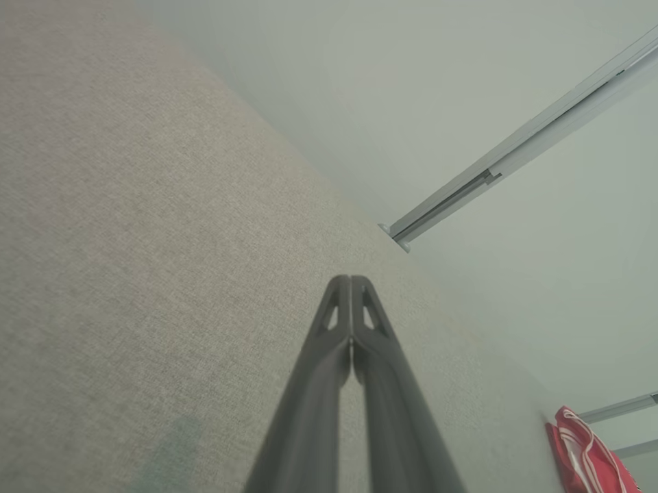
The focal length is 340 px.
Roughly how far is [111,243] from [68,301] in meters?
0.038

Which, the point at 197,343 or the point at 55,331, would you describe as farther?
the point at 197,343

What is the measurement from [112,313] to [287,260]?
0.414 ft

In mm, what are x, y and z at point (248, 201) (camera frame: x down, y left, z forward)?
(-37, 66, 282)

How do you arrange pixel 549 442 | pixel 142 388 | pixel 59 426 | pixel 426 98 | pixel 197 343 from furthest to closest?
pixel 426 98 → pixel 549 442 → pixel 197 343 → pixel 142 388 → pixel 59 426

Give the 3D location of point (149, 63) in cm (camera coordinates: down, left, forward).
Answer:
(-16.6, 16.2, 30.7)

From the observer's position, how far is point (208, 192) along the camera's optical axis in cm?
25.7

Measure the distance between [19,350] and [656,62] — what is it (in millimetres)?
822

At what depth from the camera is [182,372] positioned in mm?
178

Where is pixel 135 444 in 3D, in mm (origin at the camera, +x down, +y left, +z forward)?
(86, 84, 151)

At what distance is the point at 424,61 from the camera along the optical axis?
556 millimetres

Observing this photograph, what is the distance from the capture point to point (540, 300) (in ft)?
2.699

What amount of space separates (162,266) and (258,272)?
0.210 feet

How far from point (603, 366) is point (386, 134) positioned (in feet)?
3.047

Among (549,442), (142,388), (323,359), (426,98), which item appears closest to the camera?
(323,359)

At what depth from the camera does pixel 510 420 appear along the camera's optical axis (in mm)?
391

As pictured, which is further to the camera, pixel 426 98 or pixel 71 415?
pixel 426 98

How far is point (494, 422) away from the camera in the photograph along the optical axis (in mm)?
359

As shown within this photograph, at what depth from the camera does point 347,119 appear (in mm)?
640

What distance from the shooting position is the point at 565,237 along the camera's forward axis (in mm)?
711

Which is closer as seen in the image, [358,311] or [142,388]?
[358,311]

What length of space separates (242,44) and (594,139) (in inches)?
26.26

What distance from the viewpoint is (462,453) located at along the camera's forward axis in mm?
288
